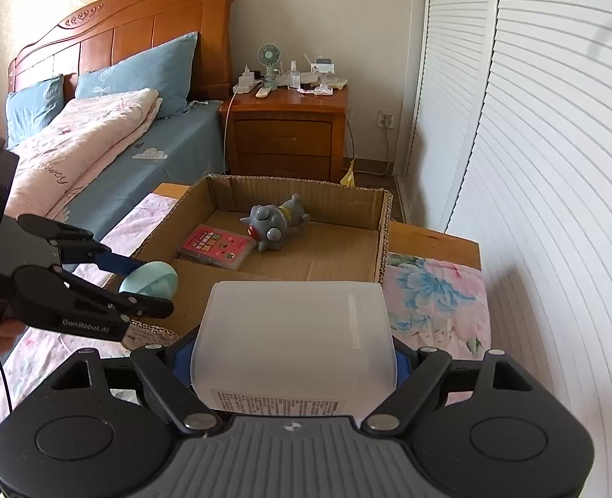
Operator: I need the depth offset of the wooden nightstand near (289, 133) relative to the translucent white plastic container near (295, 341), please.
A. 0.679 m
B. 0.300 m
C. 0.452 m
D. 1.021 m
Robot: D.
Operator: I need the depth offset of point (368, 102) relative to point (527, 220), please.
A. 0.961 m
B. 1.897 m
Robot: A.
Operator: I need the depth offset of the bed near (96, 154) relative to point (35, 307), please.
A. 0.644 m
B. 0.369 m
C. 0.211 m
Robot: A.
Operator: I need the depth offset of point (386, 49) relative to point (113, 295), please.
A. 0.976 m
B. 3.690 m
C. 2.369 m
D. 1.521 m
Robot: A.
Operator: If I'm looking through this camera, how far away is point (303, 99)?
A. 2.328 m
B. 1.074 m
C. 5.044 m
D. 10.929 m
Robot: B.
